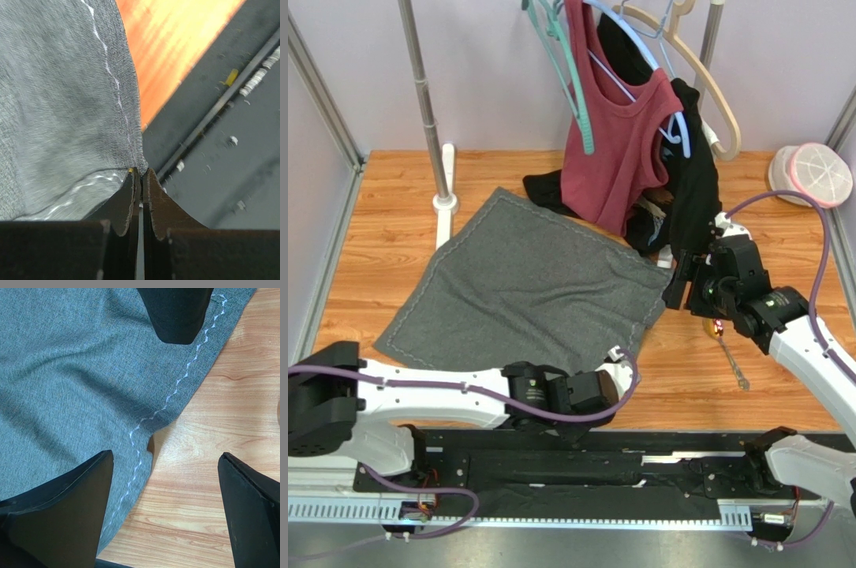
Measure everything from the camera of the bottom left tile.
<question>What's the approach distance from the fingertips to the napkin near <36, 375>? Measure in cm.</question>
<answer>Approx. 19.4 centimeters</answer>
<question>I need to center on the napkin near <36, 375>. Shift left or right?</question>
<answer>Left</answer>
